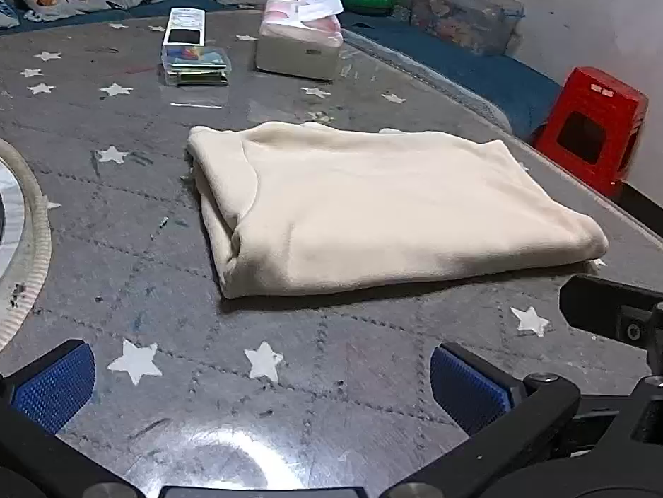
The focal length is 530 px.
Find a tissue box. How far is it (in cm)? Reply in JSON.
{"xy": [301, 47], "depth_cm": 52.0}
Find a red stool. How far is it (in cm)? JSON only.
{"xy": [591, 131], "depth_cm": 152.8}
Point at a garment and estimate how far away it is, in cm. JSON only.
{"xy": [313, 207], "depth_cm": 29.4}
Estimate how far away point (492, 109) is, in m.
1.477
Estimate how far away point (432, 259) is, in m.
0.287
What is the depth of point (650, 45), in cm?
149.3
